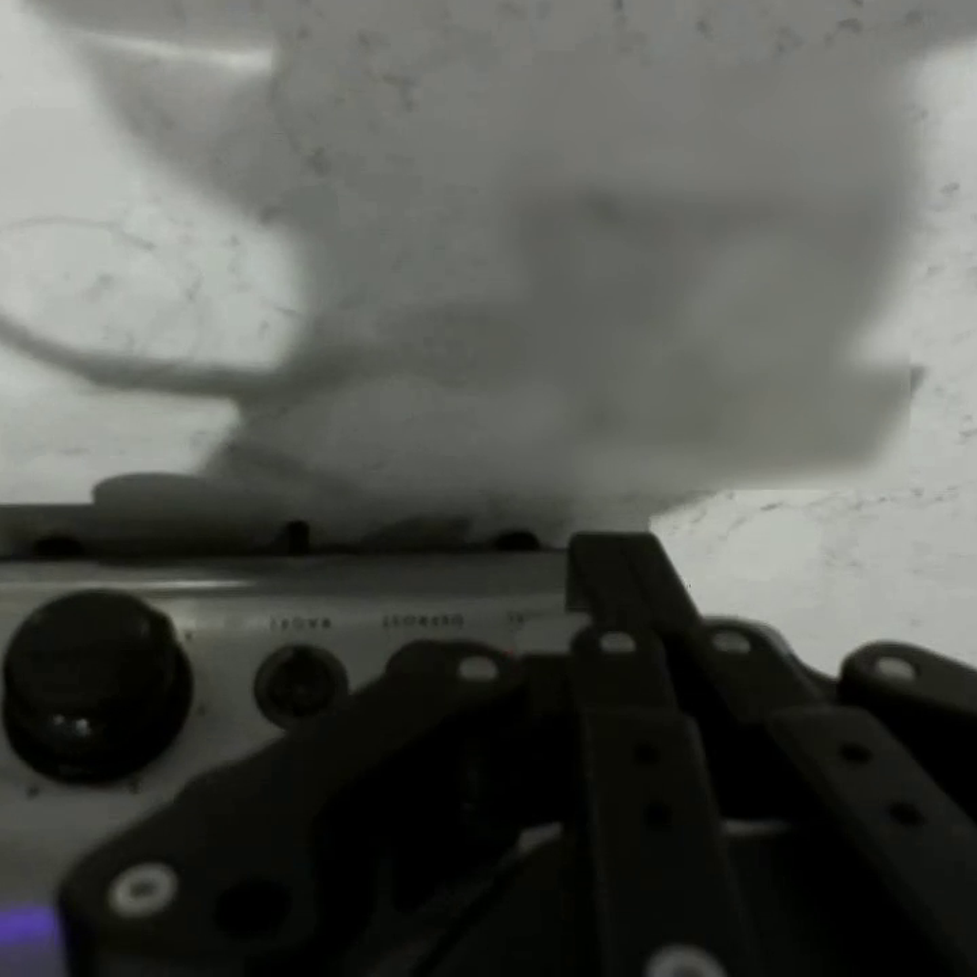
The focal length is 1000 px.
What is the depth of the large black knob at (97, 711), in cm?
16.3
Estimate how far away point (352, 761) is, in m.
0.102
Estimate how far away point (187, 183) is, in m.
0.143
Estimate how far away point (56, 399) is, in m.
0.174
